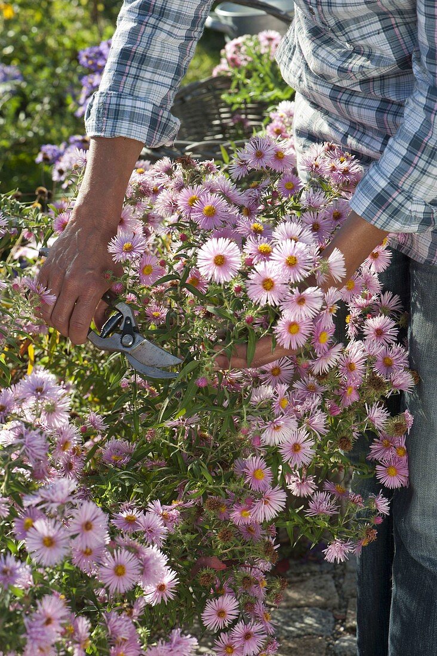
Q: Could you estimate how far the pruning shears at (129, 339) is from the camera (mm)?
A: 1074 millimeters, roughly.
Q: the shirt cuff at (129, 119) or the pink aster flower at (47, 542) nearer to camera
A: Should be the pink aster flower.
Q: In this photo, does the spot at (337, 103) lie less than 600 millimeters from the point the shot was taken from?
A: no
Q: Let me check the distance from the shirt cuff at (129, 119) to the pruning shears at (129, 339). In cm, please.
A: About 25.9 centimeters apart.
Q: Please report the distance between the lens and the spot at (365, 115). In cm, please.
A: Estimated at 116.6 centimeters.
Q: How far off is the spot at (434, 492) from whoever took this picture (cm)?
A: Estimated at 120.0 centimeters.
